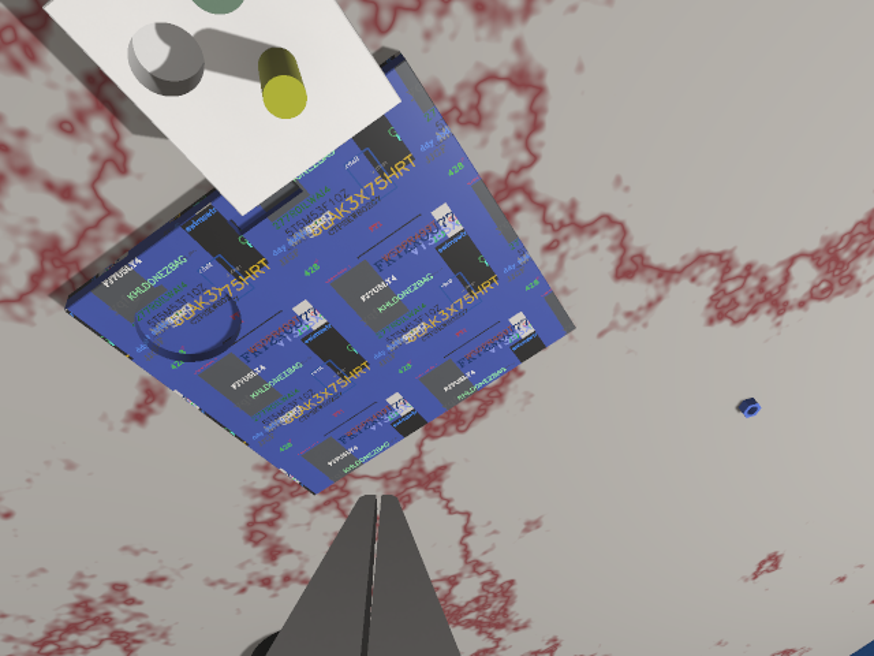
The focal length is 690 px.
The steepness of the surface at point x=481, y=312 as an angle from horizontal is 0 deg.
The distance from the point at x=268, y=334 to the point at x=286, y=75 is 17.6 centimeters.
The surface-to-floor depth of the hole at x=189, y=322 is 0.7 centimeters.
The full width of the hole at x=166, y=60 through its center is 2.3 centimeters.
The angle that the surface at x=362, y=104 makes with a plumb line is 90 deg.
